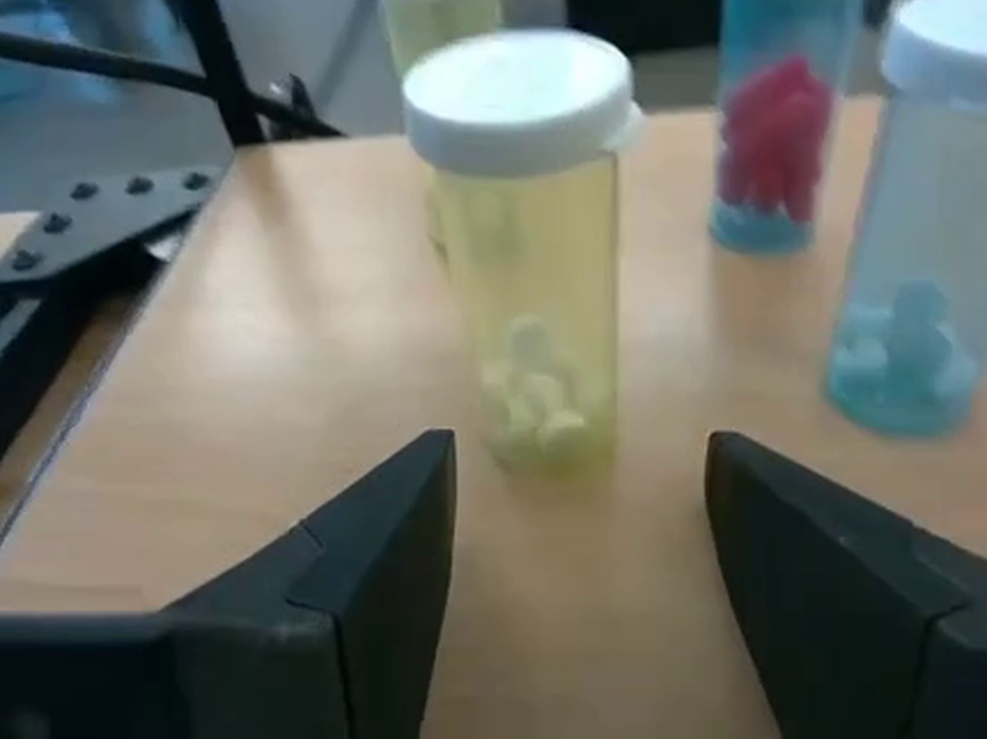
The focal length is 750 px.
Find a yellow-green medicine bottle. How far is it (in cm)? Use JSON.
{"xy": [522, 109], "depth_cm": 7.9}
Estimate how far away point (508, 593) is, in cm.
10.2
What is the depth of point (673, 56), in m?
2.278
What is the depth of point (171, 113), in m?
2.210
